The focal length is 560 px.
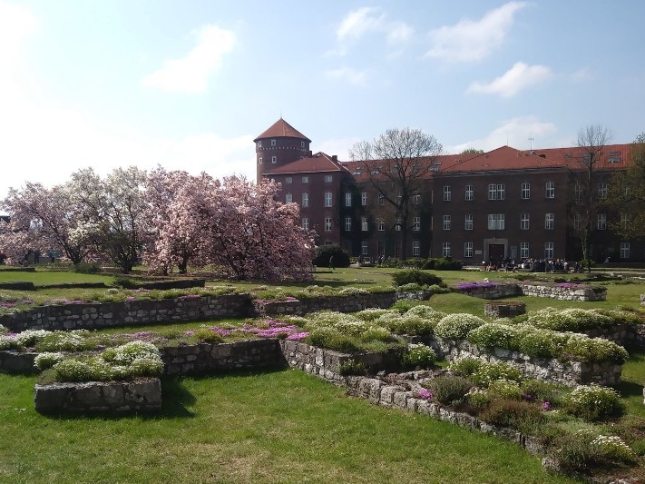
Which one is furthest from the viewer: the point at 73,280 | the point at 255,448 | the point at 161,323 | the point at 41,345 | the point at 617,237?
the point at 617,237

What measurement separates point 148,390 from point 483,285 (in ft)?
78.8

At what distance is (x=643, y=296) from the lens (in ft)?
82.3

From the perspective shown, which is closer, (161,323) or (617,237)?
(161,323)

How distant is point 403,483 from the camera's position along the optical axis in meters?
6.44

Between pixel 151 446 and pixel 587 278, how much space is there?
3688 centimetres

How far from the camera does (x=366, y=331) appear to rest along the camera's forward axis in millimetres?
12932

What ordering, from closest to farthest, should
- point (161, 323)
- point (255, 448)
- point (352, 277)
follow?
point (255, 448)
point (161, 323)
point (352, 277)

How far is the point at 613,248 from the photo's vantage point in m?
61.4

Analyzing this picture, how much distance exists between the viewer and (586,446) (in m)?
6.61

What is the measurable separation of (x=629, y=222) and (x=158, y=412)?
189 ft

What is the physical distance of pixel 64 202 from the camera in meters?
45.5

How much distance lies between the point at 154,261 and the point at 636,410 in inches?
1271

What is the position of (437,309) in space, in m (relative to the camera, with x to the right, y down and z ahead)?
(4.83, 2.82, 23.40)

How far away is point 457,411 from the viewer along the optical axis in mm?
8382

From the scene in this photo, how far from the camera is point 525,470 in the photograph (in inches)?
264

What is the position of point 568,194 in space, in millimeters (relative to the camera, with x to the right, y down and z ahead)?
(27042, -5168, 61879)

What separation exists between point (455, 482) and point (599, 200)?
6135 centimetres

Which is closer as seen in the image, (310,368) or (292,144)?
(310,368)

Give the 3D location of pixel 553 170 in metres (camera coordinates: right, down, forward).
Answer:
(25.30, -7.82, 61.61)

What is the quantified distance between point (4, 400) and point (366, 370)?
6.36 m

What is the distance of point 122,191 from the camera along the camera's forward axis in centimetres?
4287

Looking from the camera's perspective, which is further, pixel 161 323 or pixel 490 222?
pixel 490 222
